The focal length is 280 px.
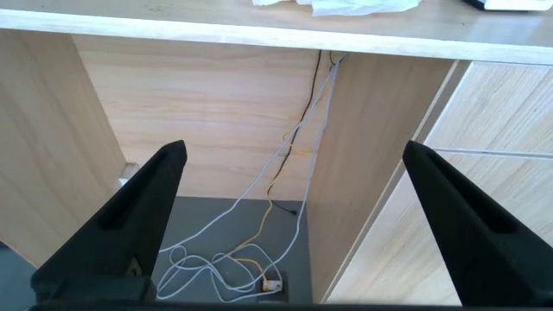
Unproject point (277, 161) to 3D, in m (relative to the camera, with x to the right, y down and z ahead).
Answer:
(0.003, -0.002, 1.135)

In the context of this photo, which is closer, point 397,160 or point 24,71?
point 397,160

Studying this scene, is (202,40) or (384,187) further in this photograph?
(384,187)

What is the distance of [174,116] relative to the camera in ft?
3.245

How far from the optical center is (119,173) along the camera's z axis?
1.095 m

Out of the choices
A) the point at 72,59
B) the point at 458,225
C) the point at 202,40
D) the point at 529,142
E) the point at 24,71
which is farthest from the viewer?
the point at 72,59

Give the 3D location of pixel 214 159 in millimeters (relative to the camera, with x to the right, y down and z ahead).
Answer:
(-245, -13, 1134)

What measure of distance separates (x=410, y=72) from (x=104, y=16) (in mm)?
384

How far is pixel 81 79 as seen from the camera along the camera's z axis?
0.849 meters

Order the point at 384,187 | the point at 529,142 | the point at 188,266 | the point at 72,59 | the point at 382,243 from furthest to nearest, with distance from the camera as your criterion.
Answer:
the point at 188,266, the point at 72,59, the point at 382,243, the point at 384,187, the point at 529,142

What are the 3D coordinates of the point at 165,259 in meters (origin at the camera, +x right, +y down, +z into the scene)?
(-0.433, 0.376, 1.118)

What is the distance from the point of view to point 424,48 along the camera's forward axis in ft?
0.893

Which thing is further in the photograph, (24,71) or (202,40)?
(24,71)

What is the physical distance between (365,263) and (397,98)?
14.87 inches

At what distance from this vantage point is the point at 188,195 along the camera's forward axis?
4.274ft

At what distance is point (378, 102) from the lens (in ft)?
1.748

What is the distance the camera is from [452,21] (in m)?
0.291

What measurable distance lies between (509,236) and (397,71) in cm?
43.3

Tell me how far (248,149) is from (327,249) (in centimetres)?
45.9

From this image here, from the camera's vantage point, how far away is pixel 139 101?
0.947 m

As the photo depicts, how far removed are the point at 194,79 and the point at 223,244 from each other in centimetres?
64.9

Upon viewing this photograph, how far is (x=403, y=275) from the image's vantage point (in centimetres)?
69.2

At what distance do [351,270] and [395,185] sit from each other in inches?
12.75
